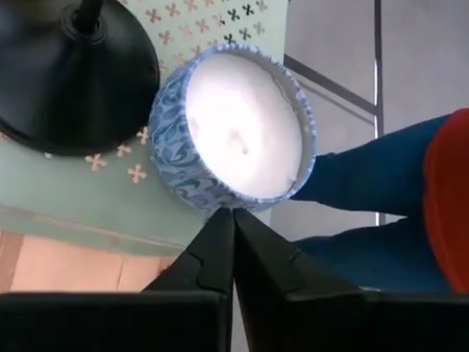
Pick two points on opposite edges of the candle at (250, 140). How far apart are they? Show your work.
Real size: about 6.7 cm
Opposite edges: (203, 61), (283, 194)
Size in the image = sqrt((283 - 203)^2 + (194 - 61)^2) = 155 px
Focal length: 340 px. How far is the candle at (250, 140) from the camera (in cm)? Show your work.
Depth = focal length * real size / size in the image = 340 * 6.7 / 155 = 14.7 cm
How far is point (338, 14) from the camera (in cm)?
207.8
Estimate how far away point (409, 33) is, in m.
2.496
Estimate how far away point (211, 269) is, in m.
0.066
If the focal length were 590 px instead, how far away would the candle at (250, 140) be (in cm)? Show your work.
Depth = focal length * real size / size in the image = 590 * 6.7 / 155 = 25.5 cm
